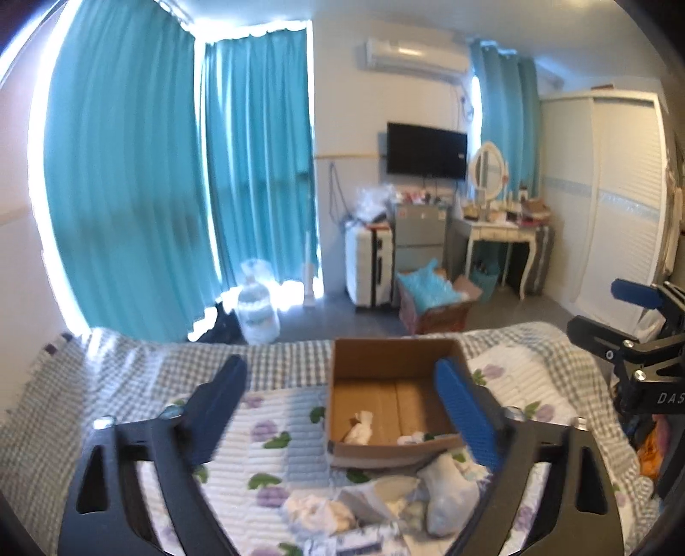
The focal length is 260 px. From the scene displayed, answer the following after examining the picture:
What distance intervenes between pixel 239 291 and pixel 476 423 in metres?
1.64

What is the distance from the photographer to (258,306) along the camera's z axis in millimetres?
1540

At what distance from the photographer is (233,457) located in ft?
1.07

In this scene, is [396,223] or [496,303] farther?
[496,303]

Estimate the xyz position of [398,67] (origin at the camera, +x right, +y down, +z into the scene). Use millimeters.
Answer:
(461, -1729, 1496)

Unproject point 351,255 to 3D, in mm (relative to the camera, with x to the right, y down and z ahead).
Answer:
(88, -234, 1908)

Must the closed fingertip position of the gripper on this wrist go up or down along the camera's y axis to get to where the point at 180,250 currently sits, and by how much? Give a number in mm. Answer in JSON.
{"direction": "up", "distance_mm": 276}

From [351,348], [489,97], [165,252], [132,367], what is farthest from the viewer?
[489,97]

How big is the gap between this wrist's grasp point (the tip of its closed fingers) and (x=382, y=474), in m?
0.31

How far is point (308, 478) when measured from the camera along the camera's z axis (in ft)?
1.01

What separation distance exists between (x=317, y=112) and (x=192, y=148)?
38.77 inches

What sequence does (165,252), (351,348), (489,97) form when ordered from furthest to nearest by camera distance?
(489,97)
(165,252)
(351,348)

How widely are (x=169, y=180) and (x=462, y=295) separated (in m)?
1.96

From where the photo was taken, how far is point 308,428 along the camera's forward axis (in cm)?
38.3

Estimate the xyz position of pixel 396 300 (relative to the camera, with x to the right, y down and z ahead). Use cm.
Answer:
(41.5, 9.5, 191.2)

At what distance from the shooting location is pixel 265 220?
2.05 m

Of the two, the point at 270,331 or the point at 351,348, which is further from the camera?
the point at 270,331

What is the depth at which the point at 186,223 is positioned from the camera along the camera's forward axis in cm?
156.5

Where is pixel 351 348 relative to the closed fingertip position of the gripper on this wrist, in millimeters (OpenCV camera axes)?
(19, 64, 290)

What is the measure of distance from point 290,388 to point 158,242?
1.29m

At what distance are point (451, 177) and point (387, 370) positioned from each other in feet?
6.51

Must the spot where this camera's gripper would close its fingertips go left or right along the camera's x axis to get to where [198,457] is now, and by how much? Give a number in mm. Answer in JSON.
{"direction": "left", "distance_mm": 46}

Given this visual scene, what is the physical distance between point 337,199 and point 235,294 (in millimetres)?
1051

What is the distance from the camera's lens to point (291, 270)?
2258 millimetres

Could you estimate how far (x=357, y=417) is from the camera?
388mm

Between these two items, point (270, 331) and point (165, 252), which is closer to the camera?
point (165, 252)

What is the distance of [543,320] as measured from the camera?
5.554ft
